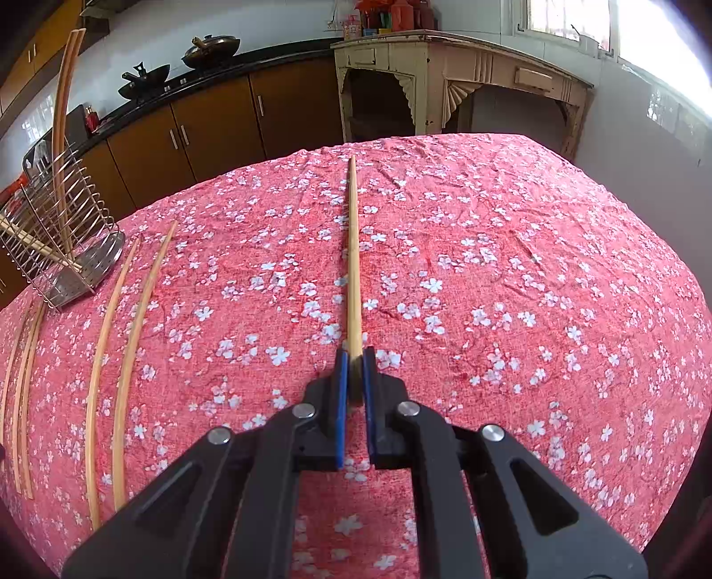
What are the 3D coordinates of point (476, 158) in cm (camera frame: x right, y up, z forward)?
(15.2, 16.5, 29.0)

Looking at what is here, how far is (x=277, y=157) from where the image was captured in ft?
4.01

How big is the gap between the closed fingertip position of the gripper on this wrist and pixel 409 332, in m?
0.03

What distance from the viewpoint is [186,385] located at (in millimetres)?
123

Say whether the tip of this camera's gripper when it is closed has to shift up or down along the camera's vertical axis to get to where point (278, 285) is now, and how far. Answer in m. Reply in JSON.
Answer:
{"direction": "up", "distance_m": 0.040}

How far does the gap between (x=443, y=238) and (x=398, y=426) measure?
0.15m

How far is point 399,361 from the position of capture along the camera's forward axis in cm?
13.0

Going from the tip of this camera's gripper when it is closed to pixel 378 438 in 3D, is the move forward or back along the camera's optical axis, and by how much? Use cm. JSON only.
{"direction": "back", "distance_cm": 5.8}

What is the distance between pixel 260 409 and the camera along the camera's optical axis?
0.12 meters

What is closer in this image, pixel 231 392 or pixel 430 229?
pixel 231 392

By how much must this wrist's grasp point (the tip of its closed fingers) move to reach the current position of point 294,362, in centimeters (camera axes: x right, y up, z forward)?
(-3.2, 0.1, 0.3)

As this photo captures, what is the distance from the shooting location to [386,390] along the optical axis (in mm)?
93

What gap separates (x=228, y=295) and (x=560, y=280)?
0.23m

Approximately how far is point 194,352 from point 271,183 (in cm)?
19.1

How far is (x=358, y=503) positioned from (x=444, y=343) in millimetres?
88

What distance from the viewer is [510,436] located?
0.06 meters

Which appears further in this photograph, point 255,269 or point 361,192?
point 361,192

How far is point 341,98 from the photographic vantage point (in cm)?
102.7

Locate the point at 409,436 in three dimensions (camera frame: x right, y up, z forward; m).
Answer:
(0.016, -0.043, 0.071)

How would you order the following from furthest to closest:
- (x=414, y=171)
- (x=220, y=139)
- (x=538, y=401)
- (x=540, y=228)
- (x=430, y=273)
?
(x=220, y=139) → (x=414, y=171) → (x=540, y=228) → (x=430, y=273) → (x=538, y=401)

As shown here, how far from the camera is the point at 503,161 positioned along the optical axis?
29.0cm

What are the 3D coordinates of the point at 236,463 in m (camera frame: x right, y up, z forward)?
(-0.034, -0.049, 0.061)

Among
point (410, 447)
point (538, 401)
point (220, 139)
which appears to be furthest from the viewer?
point (220, 139)

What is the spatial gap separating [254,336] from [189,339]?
0.04 metres

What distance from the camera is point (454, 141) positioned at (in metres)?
0.33

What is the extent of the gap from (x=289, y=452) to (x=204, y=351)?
0.10m

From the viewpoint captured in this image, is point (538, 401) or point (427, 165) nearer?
point (538, 401)
